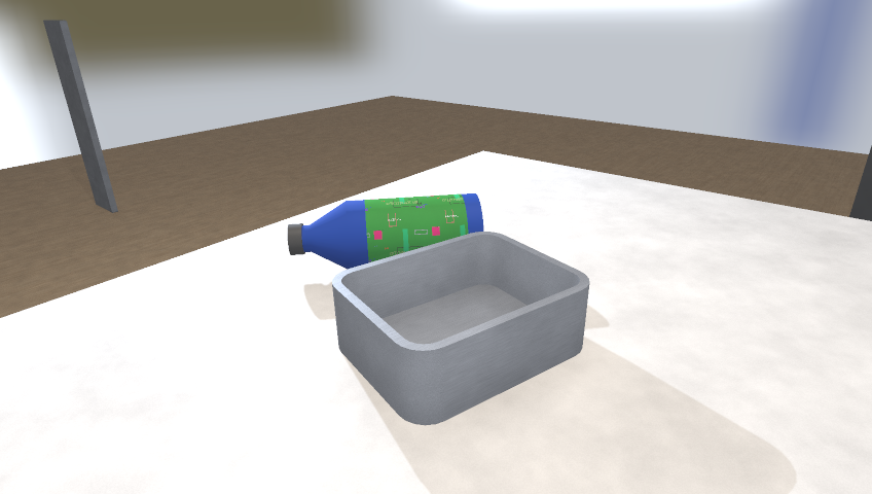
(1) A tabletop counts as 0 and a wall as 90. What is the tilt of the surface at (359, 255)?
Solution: about 78 degrees
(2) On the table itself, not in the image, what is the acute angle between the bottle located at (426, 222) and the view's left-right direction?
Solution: about 8 degrees
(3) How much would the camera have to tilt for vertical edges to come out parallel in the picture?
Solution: about 24 degrees
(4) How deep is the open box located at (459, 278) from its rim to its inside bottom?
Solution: about 0.049 metres
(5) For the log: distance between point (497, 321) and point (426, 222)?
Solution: about 0.183 metres
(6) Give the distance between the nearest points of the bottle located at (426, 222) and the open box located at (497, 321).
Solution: about 0.028 metres
